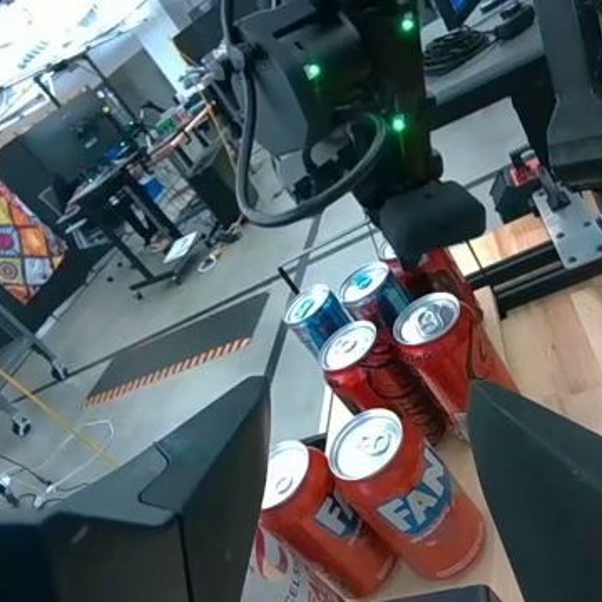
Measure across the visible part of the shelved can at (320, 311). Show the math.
Actual size ~ 4.9 cm
Edges: (297, 335), (335, 297)
Size in the image = sqrt((335 - 297)**2 + (335 - 297)**2) = 54 px
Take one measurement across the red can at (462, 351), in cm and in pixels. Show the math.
Actual size ~ 5.7 cm
Edges: (425, 381), (485, 334)
Size in the image = sqrt((485 - 425)**2 + (381 - 334)**2) = 76 px
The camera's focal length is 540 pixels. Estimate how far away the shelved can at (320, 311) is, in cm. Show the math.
Depth = focal length * actual size / size in the image = 540 * 4.9 / 54 = 49.0 cm
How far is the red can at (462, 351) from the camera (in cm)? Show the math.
Depth = focal length * actual size / size in the image = 540 * 5.7 / 76 = 40.5 cm
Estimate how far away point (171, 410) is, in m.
2.823
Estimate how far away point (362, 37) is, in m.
0.326
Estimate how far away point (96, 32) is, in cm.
508.7
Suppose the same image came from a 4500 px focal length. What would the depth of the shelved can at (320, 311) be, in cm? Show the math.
Depth = focal length * actual size / size in the image = 4500 * 4.9 / 54 = 408.3 cm
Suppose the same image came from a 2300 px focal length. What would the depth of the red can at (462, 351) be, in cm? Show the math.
Depth = focal length * actual size / size in the image = 2300 * 5.7 / 76 = 172.5 cm
